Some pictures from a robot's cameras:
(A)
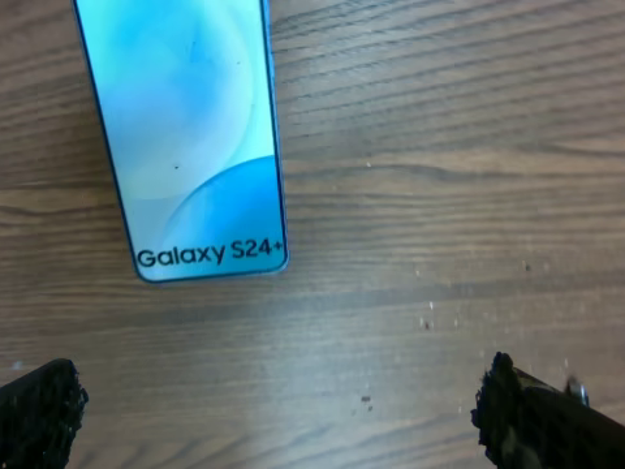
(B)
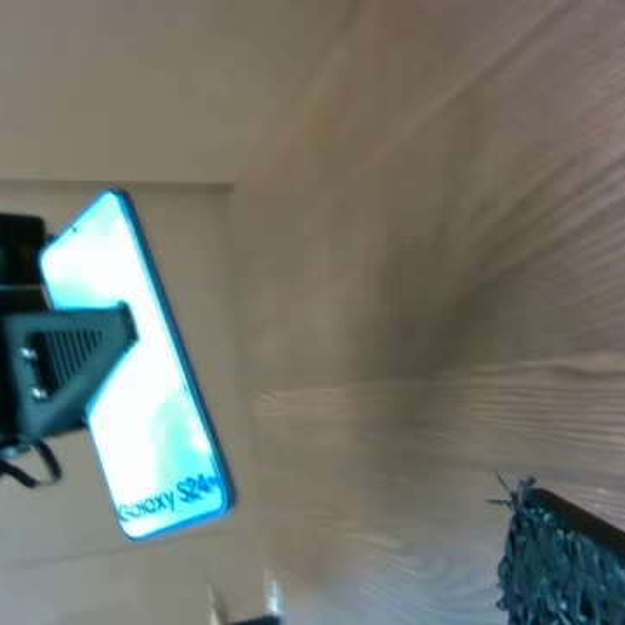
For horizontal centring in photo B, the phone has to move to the right.
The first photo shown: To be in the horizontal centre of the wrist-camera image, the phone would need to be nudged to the right.
